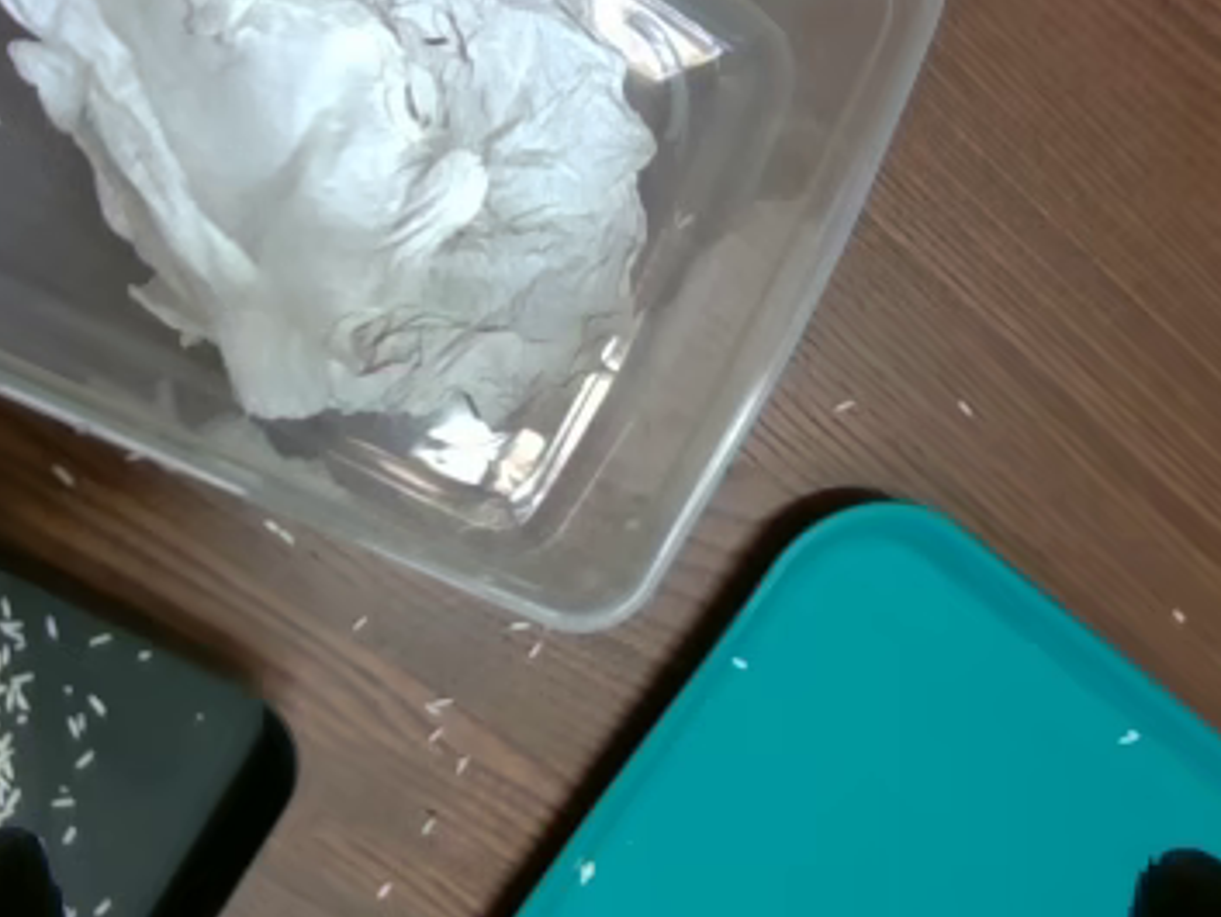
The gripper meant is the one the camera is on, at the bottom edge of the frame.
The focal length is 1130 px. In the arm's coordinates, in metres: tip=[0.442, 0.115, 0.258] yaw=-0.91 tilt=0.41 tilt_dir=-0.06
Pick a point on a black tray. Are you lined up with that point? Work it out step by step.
Black tray: at (185, 783)
Where the gripper would land: (360, 479)
Error right in the image ~ -0.055 m
Error up in the image ~ -0.093 m
Image right, in the arm's axes = (cos(yaw), sin(yaw)) = (cos(-0.91), sin(-0.91)) = (0.614, -0.790)
Image up, in the arm's axes = (-sin(yaw), cos(yaw)) = (0.790, 0.614)
Move = error right * image right + error up * image up = -0.055 * (0.614, -0.790) + (-0.093) * (0.790, 0.614) = (-0.107, -0.014) m
Goal = tip + move = (0.442, 0.115) + (-0.107, -0.014) = (0.335, 0.101) m
Length of the move = sqrt((-0.107)**2 + (-0.014)**2) = 0.108 m
Lined up (within 0.02 m)? 0.108 >= 0.02, so no
